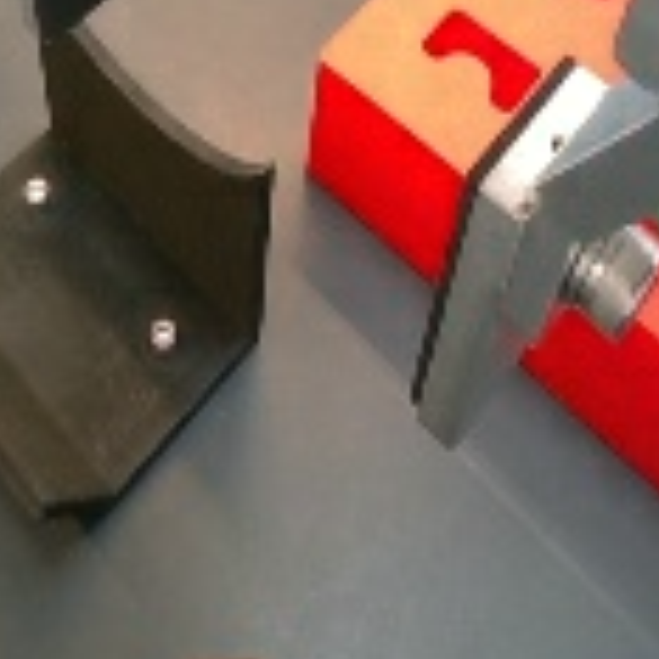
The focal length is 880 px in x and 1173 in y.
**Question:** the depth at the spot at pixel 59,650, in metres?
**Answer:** 0.279 metres

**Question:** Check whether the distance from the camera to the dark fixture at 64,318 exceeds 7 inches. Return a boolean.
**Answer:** true

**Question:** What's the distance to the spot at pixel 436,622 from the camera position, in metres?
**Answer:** 0.302 metres

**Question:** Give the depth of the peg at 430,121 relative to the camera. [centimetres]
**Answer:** 33.3 centimetres

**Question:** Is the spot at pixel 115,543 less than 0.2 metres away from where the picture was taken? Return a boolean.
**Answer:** false

